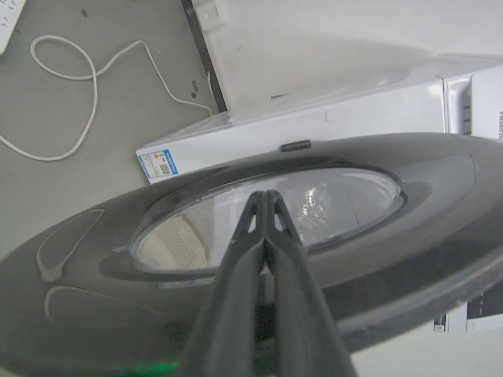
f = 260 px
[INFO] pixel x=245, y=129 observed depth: 25.0 in
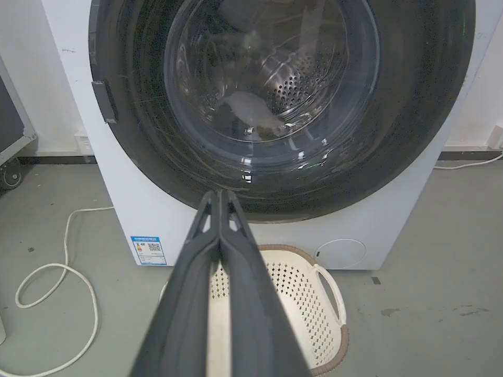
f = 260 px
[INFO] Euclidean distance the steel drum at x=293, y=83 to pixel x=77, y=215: 32.9 in
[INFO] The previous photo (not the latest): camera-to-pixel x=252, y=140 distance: 25.2 in
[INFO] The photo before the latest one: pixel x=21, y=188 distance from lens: 20.1 in
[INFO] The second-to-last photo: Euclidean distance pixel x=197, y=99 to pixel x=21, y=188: 25.3 in
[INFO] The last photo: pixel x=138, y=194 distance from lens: 19.6 in
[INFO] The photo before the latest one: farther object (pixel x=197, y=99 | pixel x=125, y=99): Pixel x=197, y=99
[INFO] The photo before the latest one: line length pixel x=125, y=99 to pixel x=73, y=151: 8.4 in
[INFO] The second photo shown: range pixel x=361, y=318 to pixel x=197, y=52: 25.1 in
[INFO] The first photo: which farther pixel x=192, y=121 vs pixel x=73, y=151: Pixel x=192, y=121
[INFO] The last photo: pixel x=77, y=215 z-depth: 32.8 in
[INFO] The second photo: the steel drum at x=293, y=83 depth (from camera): 16.8 in
